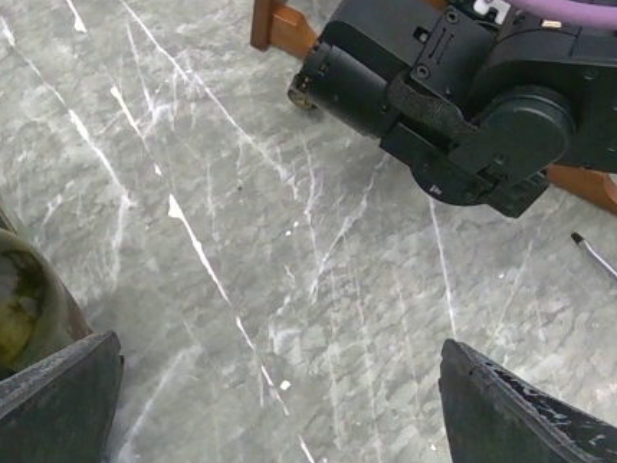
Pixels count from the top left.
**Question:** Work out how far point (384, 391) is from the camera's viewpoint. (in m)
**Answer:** About 0.462 m

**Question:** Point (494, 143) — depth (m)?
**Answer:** About 0.265 m

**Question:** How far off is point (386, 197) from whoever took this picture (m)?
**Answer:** About 0.528 m

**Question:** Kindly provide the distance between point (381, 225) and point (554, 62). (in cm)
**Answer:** About 28.8 cm

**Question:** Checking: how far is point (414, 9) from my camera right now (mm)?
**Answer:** About 299 mm

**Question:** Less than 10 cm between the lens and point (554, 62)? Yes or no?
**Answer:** No

